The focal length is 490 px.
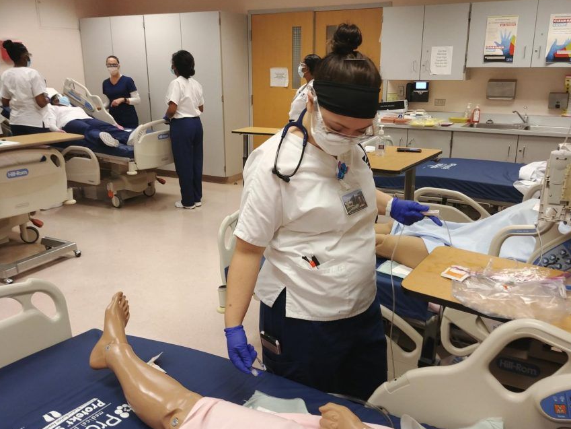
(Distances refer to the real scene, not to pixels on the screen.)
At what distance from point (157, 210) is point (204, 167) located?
4.23ft

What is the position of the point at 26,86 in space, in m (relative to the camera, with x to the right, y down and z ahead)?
(-2.38, -1.17, 4.51)

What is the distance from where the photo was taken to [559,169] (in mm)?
1662

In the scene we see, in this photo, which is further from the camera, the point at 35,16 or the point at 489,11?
the point at 35,16

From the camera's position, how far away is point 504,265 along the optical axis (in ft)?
5.79

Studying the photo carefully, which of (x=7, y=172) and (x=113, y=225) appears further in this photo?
(x=113, y=225)

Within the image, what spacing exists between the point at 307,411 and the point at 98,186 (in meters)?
5.09

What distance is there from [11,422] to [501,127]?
17.0 feet

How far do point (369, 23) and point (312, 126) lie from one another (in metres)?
4.91

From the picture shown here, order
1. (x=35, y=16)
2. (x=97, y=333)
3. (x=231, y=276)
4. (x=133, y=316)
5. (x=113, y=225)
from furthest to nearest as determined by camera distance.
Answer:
(x=35, y=16)
(x=113, y=225)
(x=133, y=316)
(x=97, y=333)
(x=231, y=276)

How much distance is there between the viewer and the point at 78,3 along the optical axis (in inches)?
267

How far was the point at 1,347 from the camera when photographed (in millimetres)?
1796

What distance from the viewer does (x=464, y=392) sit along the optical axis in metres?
1.41

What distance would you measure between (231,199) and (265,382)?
4.19m

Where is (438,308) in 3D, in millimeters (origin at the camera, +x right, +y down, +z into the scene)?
(588, 360, 1880)

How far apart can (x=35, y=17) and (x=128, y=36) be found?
1.14 meters

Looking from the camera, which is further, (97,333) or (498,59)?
(498,59)

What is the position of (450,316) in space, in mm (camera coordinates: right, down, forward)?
(712, 440, 2100)

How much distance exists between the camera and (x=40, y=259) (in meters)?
3.73

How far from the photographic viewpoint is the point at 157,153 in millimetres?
5215

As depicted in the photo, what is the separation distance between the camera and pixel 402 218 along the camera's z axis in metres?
1.75

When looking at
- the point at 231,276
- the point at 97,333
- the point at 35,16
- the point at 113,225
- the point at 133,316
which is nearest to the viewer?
the point at 231,276

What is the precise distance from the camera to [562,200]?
168cm
